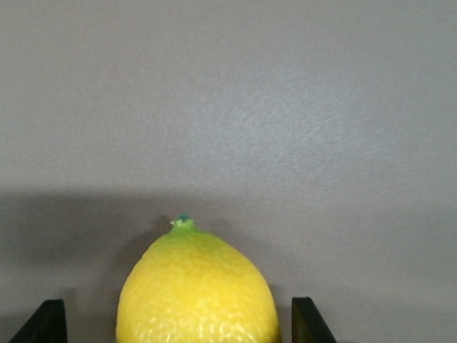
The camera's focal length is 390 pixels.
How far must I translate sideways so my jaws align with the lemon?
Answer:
0.9 centimeters to the right
